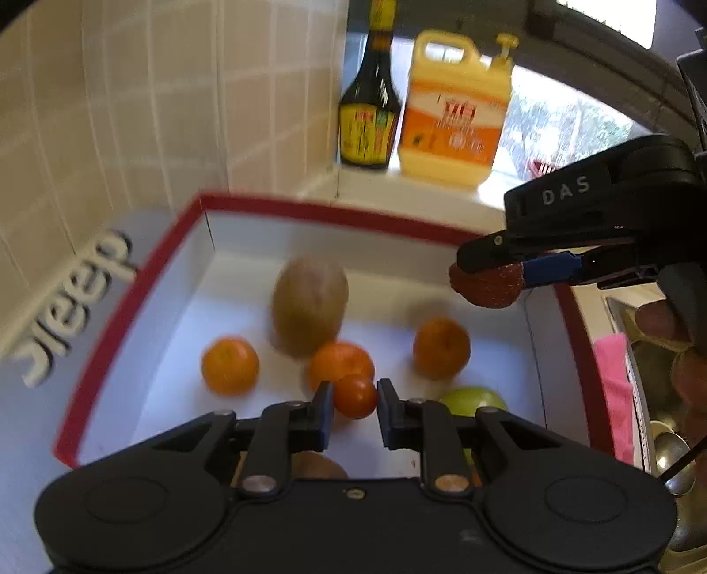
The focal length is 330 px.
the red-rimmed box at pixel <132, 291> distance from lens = 16.8 cm
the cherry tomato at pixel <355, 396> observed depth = 13.5 cm
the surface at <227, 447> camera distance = 7.9 cm
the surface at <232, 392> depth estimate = 19.1 cm
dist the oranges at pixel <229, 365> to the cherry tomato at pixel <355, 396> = 9.3 cm
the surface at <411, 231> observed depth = 24.7 cm
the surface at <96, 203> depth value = 27.1 cm
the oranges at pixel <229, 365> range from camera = 18.6 cm
